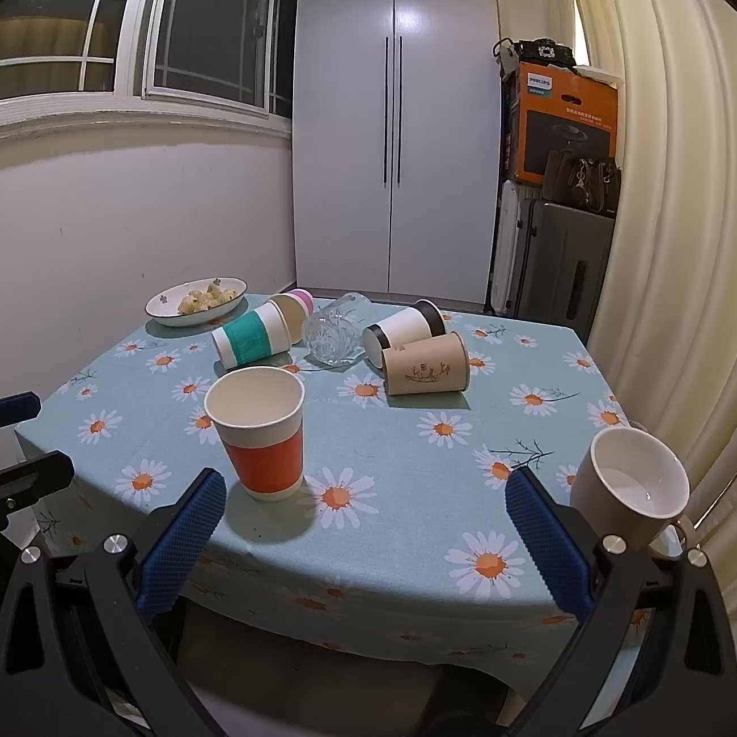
Operator: If a box is put right beside the brown paper cup at (435, 364) on its right-hand side in the picture, is it horizontally closer to the beige mug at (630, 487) than the brown paper cup at (435, 364) is?
Robot: yes
Operator: With x counting up from the image's left edge, would assigning the beige mug's x to the orange-banded paper cup at (255, 405) by mistake give an x that is too large or too small?
Robot: too large
Operator: Scanning the image like a line of English text, which would you come to first, the brown paper cup at (435, 364) or the orange-banded paper cup at (255, 405)?
Robot: the orange-banded paper cup
Operator: If the items were numbered upward starting from the bottom of the picture, which of the beige mug or the brown paper cup at (435, 364) gets the larger number?
Robot: the brown paper cup
Operator: If depth keying removed only the more distant of the beige mug and the black-rimmed white cup at (419, 321), would the black-rimmed white cup at (419, 321) stay in the picture?
Robot: no
